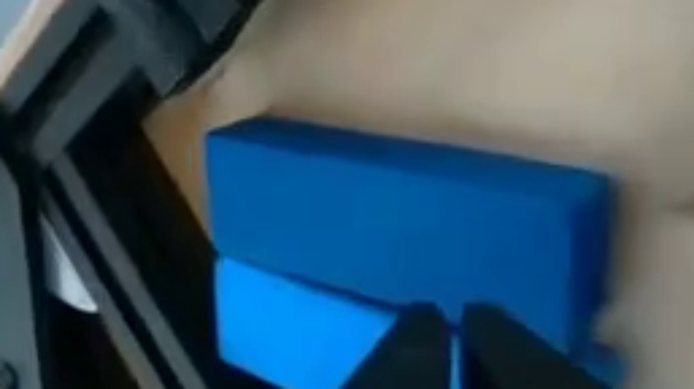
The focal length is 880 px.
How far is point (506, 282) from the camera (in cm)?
13.0
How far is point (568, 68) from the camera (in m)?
0.127
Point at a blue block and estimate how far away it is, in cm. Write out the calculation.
Location: (392, 220)
Endpoints: (389, 303), (419, 140)
Apparent size = sqrt((419 - 389)^2 + (303 - 140)^2) = 166 px
Actual size ≈ 2.7 cm
Depth = focal length * actual size / apparent size = 880 * 2.7 / 166 = 14.3 cm
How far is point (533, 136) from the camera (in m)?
0.134
